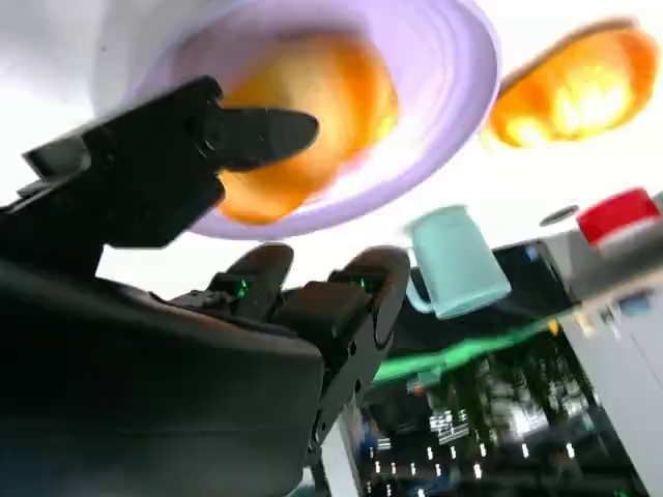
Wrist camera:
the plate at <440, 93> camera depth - 0.8 feet
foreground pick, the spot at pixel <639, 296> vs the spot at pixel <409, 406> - the spot at pixel <639, 296>
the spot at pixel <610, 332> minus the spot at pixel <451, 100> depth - 6.1 feet
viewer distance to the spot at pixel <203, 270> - 1.2 feet
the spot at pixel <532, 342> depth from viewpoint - 12.2 feet
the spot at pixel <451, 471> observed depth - 12.9 feet
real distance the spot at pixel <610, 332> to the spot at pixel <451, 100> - 7.8 feet
